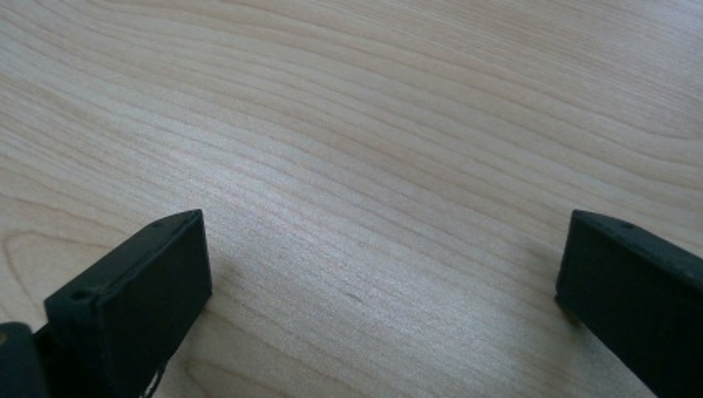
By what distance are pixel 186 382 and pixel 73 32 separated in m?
0.14

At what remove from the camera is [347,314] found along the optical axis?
0.308 ft

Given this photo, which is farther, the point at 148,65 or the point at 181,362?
the point at 148,65

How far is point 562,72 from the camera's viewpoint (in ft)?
0.43

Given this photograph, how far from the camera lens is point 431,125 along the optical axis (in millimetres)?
121

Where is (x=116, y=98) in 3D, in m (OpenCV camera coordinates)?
(-0.083, -0.035, 0.127)

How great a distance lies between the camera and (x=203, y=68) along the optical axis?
0.13m

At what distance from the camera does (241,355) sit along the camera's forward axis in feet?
0.29

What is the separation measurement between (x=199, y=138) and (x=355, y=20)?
0.08 m

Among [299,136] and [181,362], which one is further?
[299,136]

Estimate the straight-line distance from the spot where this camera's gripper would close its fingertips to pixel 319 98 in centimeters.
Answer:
4.8

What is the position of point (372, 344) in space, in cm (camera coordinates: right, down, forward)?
(0.5, 3.7, 9.1)

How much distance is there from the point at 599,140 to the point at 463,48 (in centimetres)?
5.7

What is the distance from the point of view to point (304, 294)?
9.6cm

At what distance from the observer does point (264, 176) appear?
112 millimetres

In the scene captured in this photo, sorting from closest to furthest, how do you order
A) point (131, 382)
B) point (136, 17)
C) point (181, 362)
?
point (131, 382), point (181, 362), point (136, 17)

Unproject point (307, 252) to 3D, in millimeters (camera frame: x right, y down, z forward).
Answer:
(-12, 15, 101)

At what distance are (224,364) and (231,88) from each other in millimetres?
90

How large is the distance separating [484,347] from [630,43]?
131 mm

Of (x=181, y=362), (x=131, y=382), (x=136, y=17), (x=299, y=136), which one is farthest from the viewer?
(x=136, y=17)

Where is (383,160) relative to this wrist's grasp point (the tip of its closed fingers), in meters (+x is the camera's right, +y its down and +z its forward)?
(0.002, -0.019, 0.002)

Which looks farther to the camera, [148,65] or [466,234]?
[148,65]

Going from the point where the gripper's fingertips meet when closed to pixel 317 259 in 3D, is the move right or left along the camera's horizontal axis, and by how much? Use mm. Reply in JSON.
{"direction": "left", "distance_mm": 18}

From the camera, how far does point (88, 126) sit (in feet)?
0.40

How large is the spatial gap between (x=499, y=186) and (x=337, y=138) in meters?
0.05

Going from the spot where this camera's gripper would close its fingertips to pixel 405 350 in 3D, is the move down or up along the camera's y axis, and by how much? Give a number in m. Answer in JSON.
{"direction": "down", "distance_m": 0.031}

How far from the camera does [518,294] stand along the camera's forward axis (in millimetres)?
96
